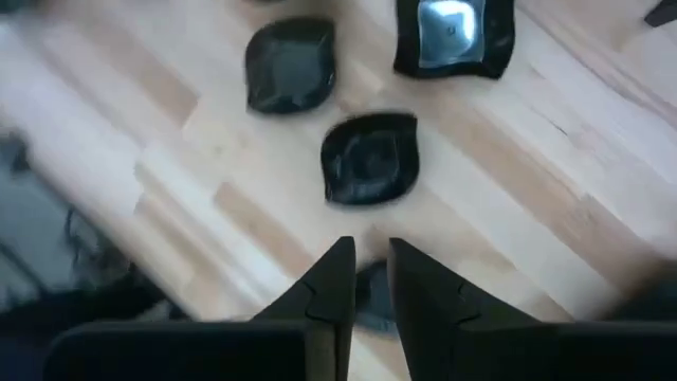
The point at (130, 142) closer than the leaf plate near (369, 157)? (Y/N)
N.
